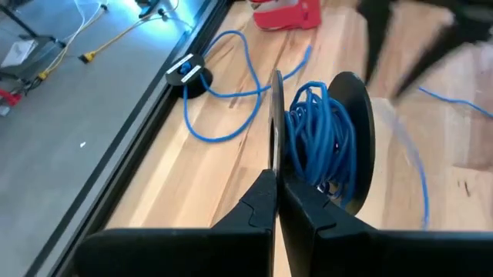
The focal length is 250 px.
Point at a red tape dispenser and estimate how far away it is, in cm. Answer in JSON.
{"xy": [280, 15], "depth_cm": 39.6}
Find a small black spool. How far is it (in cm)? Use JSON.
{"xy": [179, 80], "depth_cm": 38.3}
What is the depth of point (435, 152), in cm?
25.5
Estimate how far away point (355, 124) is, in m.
0.116
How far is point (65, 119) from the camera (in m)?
2.007
